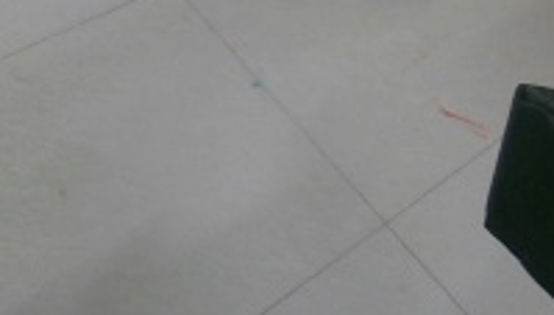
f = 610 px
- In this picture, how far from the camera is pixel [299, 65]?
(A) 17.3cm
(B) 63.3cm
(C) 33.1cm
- (A) 17.3cm
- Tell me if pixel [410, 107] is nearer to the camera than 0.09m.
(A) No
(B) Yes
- (A) No
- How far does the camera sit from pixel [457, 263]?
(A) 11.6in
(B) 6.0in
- (B) 6.0in
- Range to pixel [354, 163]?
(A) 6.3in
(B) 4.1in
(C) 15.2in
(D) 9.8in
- (A) 6.3in
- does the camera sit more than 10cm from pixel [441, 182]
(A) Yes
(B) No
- (A) Yes
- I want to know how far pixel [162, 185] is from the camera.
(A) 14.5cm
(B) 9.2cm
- (A) 14.5cm
